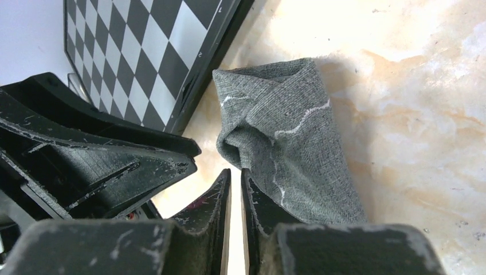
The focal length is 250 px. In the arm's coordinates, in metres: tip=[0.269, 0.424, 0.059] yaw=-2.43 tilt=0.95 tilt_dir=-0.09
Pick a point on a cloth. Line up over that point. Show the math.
Cloth: at (279, 140)
Going straight down, the gripper lands at: (277, 158)
Error right in the image: about 0.019 m
Error up in the image: about 0.021 m
Image right, in the arm's axes = (cos(yaw), sin(yaw)) = (cos(-2.43), sin(-2.43)) = (-0.757, -0.653)
Image up, in the arm's axes = (-sin(yaw), cos(yaw)) = (0.653, -0.757)
Move = error right * image right + error up * image up = 0.019 * (-0.757, -0.653) + 0.021 * (0.653, -0.757) = (-0.001, -0.028) m
Target = tip + move = (0.269, 0.424) + (-0.001, -0.028) = (0.268, 0.396) m
Length of the move = sqrt((-0.001)^2 + (-0.028)^2) = 0.028 m
Lined up before the move (within 0.02 m)? 0.028 >= 0.02, so no
